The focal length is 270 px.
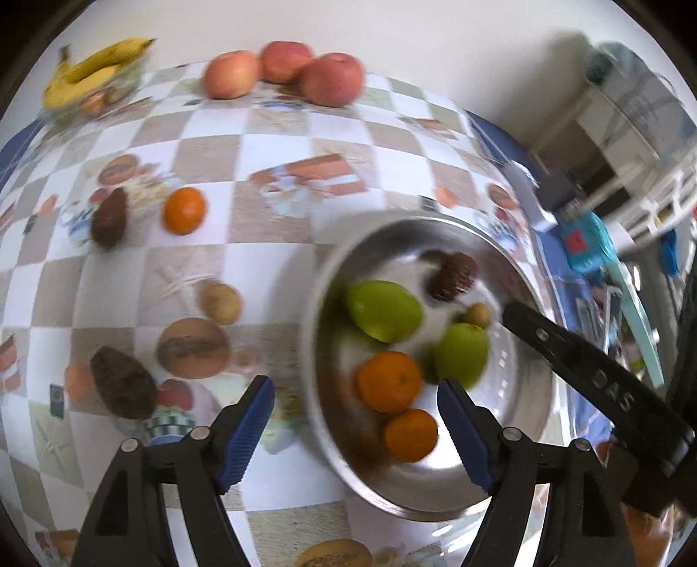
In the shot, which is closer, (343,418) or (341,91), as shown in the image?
(343,418)

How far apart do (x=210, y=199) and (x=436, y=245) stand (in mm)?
194

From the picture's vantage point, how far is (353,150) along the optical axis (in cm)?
23.6

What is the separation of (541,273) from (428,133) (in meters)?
0.244

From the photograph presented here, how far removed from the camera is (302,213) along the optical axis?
7.98 inches

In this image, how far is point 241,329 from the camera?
6.40 inches

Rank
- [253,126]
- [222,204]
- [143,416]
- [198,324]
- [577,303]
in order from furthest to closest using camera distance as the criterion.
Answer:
1. [577,303]
2. [253,126]
3. [222,204]
4. [198,324]
5. [143,416]

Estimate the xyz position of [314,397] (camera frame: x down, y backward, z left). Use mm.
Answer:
(47, -132, 20)

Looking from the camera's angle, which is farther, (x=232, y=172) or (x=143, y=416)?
(x=232, y=172)

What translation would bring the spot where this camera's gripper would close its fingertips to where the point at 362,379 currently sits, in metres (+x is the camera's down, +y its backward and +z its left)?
(0.009, -0.029, -0.006)

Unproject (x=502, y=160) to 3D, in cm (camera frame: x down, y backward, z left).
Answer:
(-25.3, -36.0, -25.9)

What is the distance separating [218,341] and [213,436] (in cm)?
9.7

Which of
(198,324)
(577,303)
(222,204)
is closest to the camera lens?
(198,324)

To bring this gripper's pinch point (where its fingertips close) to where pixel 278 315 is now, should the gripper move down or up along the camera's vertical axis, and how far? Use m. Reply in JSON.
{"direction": "up", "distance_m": 0.029}

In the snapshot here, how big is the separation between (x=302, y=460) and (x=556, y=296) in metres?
0.342

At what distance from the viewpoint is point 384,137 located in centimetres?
25.9

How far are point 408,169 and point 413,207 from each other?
5.1 centimetres

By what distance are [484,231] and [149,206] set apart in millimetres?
333

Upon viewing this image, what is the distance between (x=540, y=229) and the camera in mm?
324

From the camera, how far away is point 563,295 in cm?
29.0

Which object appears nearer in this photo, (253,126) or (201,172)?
(201,172)

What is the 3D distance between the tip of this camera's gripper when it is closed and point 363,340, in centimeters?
5.5

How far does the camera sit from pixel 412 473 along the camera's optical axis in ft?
0.526

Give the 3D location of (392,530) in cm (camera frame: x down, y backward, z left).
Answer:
(16.1, -14.2, -2.8)

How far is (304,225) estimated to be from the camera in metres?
0.200

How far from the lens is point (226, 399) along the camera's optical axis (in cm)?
14.5

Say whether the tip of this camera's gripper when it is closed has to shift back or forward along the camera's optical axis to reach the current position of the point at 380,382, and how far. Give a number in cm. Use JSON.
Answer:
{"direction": "forward", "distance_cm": 2.0}
